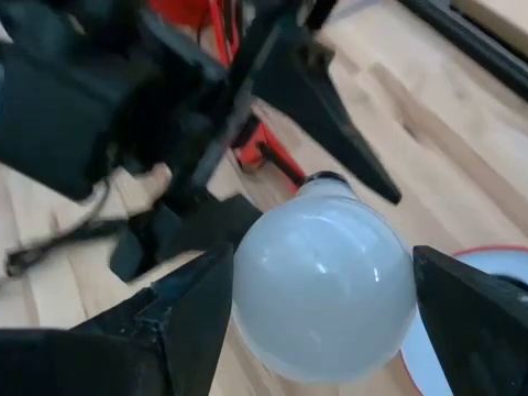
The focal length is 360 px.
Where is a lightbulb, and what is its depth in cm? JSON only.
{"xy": [320, 283], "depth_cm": 10.3}
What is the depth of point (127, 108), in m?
0.130
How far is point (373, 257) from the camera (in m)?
0.104
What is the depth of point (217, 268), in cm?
8.7
